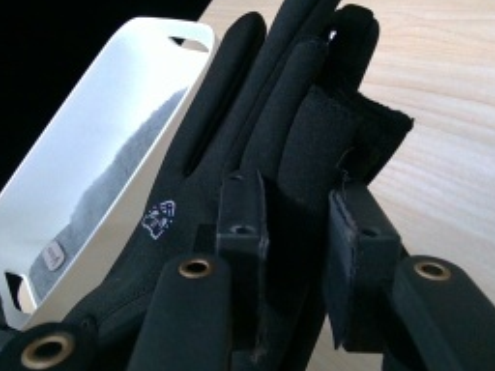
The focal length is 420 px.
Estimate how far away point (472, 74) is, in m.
0.271
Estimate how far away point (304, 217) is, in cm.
9.3
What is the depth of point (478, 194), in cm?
23.4
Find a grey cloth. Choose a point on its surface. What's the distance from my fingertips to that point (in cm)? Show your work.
Where the fingertips would meet: at (280, 194), depth ≈ 11.2 cm
Grey cloth: at (64, 248), depth ≈ 35.8 cm
Forward = object depth - fingertip depth = 35.8 - 11.2 = 24.6 cm
Right of the fingertips ≈ -16.4 cm
Down from the fingertips ≈ 6.0 cm
Straight-line distance = sqrt(forward^2 + right^2 + down^2) = sqrt(24.6^2 + (-16.4)^2 + 6.0^2) = 30.2 cm
